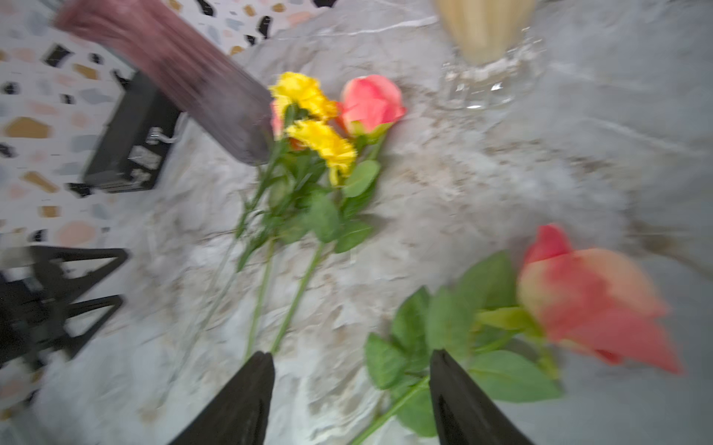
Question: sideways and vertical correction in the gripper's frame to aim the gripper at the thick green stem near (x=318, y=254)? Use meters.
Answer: left 0.038m, down 0.065m

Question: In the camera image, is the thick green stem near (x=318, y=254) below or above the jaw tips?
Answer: above

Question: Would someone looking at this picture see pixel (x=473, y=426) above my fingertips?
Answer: no

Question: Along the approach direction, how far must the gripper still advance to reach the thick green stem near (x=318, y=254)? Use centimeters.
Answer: 16.7cm

